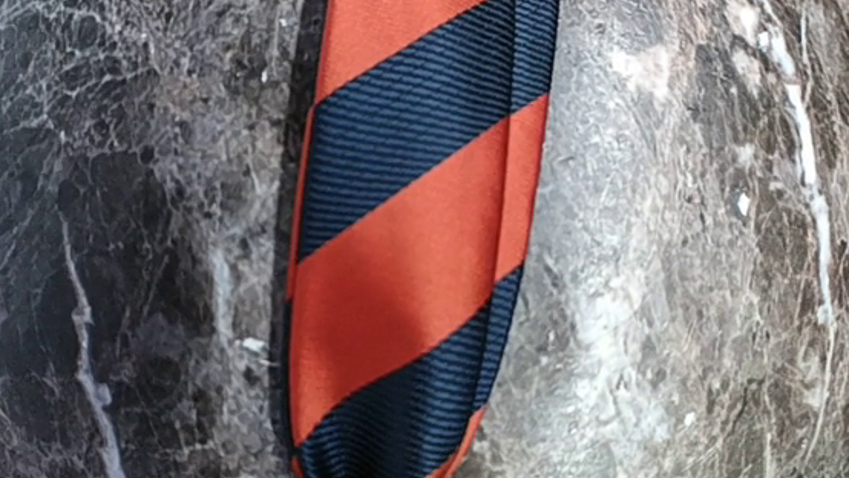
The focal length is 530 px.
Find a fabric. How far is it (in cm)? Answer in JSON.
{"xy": [429, 114], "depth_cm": 8.3}
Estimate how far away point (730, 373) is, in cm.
9.3
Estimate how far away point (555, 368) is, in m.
0.095
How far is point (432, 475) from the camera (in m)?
0.084
